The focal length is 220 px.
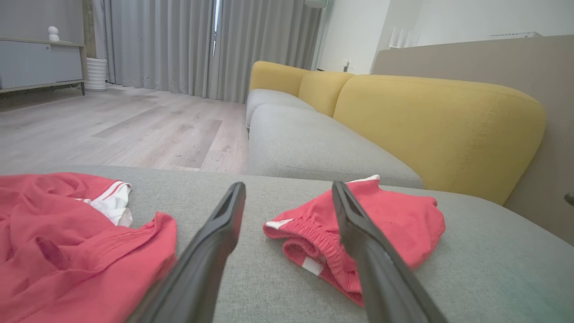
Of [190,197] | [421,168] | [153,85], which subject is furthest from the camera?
[153,85]

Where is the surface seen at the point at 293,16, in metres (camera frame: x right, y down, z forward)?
(0.091, -2.271, 3.156)

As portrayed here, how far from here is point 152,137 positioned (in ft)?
4.97

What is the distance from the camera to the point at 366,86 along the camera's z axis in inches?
51.53

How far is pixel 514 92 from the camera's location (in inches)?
25.38

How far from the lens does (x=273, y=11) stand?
309.0 centimetres

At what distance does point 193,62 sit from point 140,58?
28.04 inches

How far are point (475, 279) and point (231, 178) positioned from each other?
392 millimetres

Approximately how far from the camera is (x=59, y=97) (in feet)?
6.57

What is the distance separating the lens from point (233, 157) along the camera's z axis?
1433 mm

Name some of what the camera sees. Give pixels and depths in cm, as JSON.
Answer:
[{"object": "crumpled garment", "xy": [67, 251], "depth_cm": 17.1}, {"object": "folded garment", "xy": [398, 219], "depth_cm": 31.5}]

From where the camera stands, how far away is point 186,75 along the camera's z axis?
3.23 meters

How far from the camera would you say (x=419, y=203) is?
329mm

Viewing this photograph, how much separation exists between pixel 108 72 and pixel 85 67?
1.02m

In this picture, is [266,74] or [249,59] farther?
[249,59]

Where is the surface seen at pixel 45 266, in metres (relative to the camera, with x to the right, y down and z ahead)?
(-0.177, 0.069, 0.150)

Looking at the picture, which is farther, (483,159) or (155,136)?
(155,136)

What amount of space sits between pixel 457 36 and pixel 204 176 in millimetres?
1798
